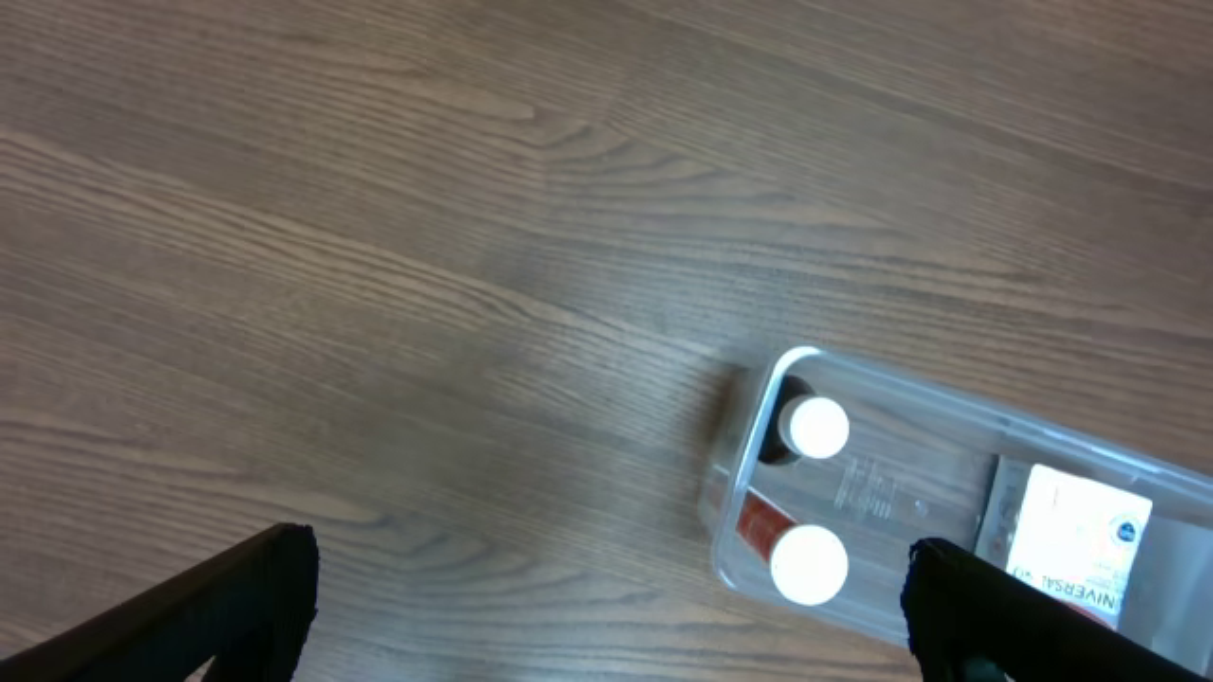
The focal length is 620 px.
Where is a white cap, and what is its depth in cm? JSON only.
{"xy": [810, 565], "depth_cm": 26.7}
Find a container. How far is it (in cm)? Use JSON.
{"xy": [895, 470], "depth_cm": 41.7}
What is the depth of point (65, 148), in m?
0.388
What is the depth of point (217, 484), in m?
0.385
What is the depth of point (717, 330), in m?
0.412
